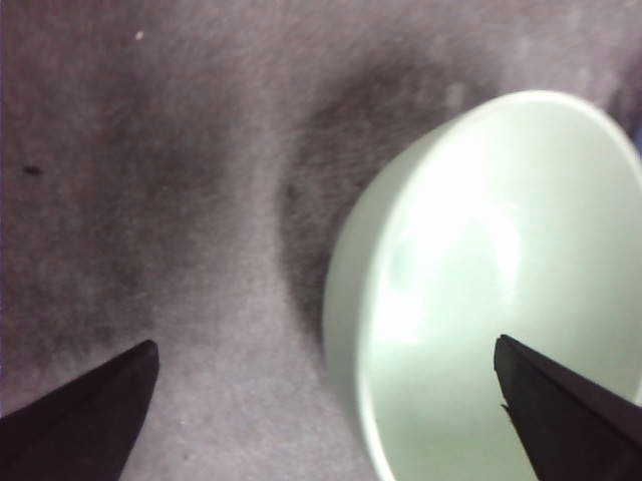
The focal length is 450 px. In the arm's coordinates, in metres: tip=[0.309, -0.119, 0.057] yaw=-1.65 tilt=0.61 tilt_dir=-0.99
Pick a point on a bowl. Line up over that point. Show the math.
Bowl: at (502, 252)
Spot straight below the gripper: (332, 350)
Error right in the picture ≈ 0.092 m
Error up in the picture ≈ 0.024 m
Picture right, in the arm's axes = (cos(yaw), sin(yaw)) = (cos(-1.65), sin(-1.65)) = (-0.079, -0.997)
Picture up, in the arm's axes = (-sin(yaw), cos(yaw)) = (0.997, -0.079)
Move = error right × picture right + error up × picture up = 0.092 × (-0.079, -0.997) + 0.024 × (0.997, -0.079) = (0.017, -0.094) m
New position = tip + move = (0.309, -0.119) + (0.017, -0.094) = (0.326, -0.213) m
Distance to move = √(0.017² + (-0.094)²) = 0.096 m
Already lined up (within 0.02 m)? 0.096 ≥ 0.02, so no
